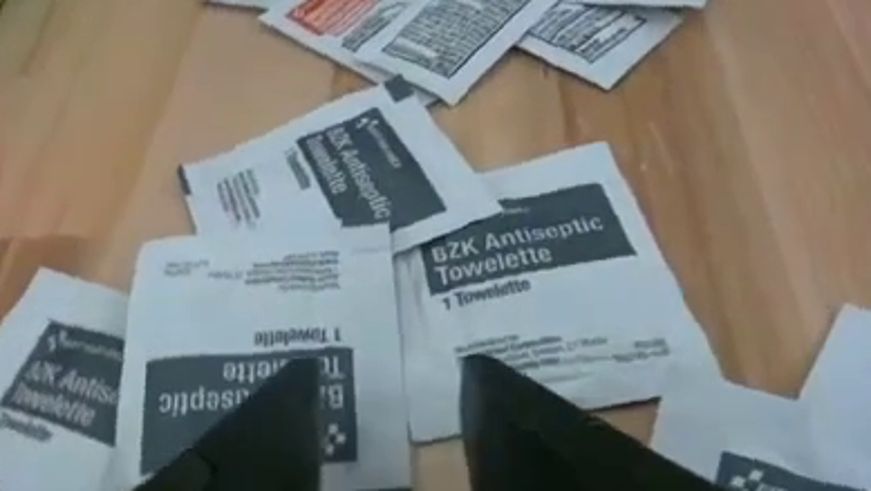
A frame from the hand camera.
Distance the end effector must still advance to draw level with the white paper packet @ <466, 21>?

Approx. 90 millimetres

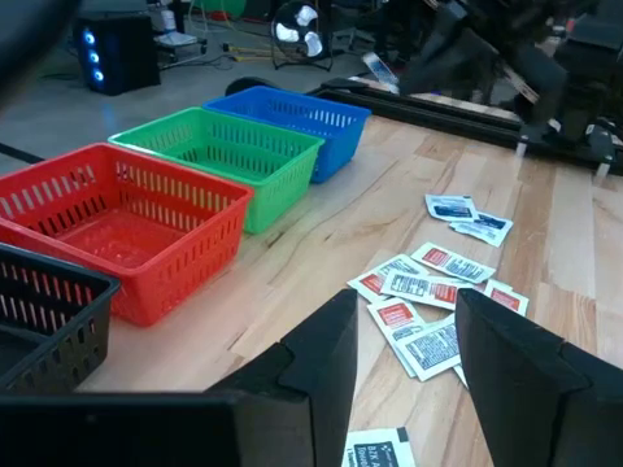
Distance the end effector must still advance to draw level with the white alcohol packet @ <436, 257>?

Approx. 230 millimetres

